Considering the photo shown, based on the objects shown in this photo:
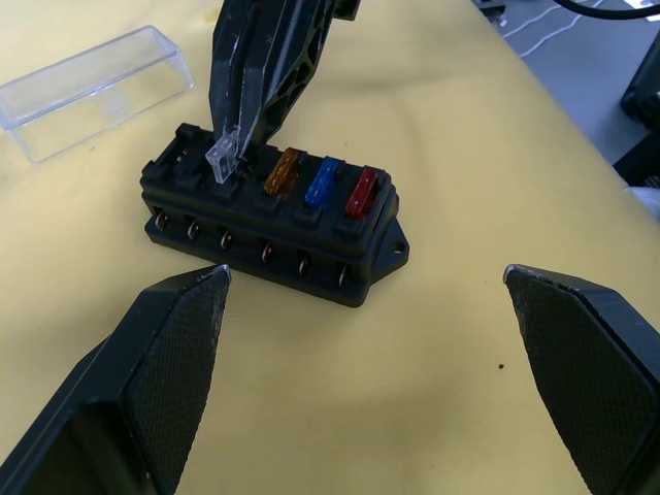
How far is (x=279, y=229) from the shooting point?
0.473 feet

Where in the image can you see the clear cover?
(92, 90)

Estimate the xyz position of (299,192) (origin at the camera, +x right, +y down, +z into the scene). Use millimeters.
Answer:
(-11, -19, 149)

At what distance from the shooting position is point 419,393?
0.132m

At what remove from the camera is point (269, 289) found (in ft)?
0.529

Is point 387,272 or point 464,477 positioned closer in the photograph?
point 464,477

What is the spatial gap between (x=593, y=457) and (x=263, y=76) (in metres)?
0.127

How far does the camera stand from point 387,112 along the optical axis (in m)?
0.218

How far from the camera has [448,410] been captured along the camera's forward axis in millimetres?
128

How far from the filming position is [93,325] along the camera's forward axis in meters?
0.152

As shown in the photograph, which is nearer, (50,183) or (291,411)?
(291,411)

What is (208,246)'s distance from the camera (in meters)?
0.162

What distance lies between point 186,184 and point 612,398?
0.135 metres

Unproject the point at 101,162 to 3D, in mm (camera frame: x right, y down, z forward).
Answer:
(-109, -39, 197)

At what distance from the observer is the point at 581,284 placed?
0.079 metres

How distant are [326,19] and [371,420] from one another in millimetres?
137

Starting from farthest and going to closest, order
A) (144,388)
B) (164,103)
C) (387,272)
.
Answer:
(164,103) → (387,272) → (144,388)

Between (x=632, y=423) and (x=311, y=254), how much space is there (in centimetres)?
10.4
